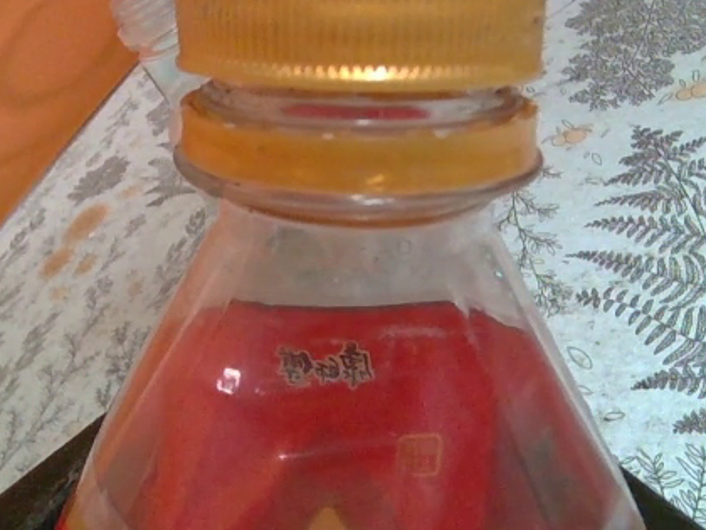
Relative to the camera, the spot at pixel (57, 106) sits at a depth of 0.666 m.
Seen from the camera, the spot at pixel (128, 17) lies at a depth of 0.250 m.
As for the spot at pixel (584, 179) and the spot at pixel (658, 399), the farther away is the spot at pixel (584, 179).
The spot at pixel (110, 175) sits 0.534 m from the camera.
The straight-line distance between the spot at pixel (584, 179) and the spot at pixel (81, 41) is 0.595 m.
